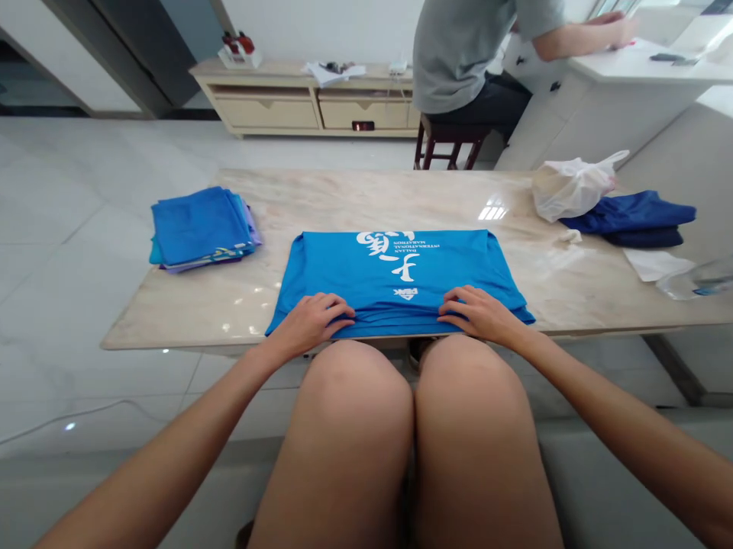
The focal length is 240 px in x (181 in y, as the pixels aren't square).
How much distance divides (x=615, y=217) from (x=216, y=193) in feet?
3.149

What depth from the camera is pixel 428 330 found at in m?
0.433

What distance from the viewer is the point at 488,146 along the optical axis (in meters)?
1.061

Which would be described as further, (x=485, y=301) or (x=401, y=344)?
(x=401, y=344)

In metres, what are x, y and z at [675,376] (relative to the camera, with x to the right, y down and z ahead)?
(1.082, 0.478, 0.691)

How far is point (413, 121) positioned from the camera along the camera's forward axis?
1616mm

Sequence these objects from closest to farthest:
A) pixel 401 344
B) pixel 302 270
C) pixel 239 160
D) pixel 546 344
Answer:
pixel 546 344
pixel 302 270
pixel 401 344
pixel 239 160

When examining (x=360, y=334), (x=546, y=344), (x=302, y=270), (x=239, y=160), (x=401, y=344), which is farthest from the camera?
(x=239, y=160)

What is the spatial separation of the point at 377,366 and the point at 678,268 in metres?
0.701

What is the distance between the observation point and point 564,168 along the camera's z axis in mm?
495

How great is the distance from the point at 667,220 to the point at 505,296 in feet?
1.704

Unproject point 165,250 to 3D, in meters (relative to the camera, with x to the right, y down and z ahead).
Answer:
(-0.399, -0.064, 0.540)

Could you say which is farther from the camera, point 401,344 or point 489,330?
point 401,344

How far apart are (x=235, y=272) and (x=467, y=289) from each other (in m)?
0.499

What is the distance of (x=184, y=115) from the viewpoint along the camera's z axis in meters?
1.982

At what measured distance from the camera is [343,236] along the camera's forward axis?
599mm

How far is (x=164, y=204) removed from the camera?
588 millimetres

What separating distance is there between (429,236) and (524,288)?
0.276m

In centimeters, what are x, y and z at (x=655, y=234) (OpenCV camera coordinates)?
(73.5, -13.4, 51.3)

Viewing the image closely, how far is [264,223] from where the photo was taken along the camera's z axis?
0.661 meters

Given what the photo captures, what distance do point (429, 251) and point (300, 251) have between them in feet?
0.981

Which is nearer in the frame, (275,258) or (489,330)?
(489,330)

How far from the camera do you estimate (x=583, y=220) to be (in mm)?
554
